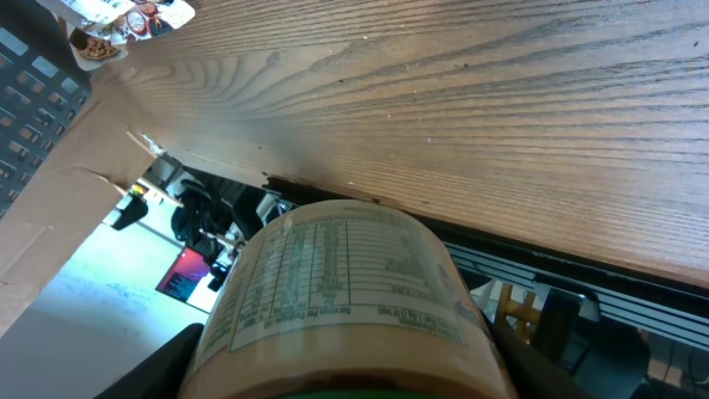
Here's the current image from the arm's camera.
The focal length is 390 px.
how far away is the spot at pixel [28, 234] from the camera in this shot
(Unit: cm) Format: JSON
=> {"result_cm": 68.3}
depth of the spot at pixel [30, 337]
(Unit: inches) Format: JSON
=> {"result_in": 125.8}
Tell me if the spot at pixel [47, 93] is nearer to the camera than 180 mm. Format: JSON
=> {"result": false}
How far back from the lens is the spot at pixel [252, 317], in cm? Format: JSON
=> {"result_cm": 7.1}
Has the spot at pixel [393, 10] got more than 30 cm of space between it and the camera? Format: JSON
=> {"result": false}
